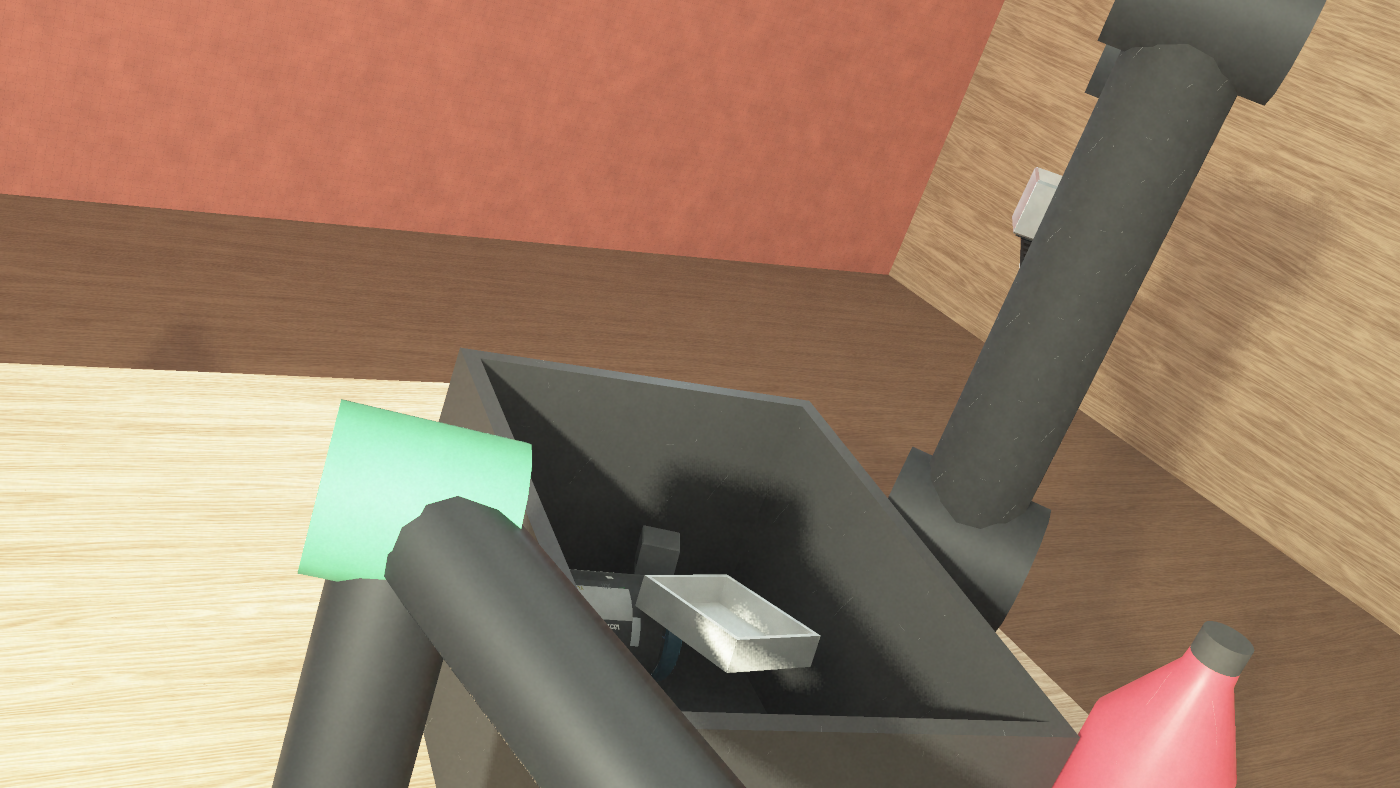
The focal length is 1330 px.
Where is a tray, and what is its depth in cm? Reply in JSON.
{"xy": [731, 615], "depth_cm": 102.7}
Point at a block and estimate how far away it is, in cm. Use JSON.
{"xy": [657, 552], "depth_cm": 104.7}
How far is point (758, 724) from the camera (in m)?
0.689
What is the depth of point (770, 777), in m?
0.706
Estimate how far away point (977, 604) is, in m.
1.008
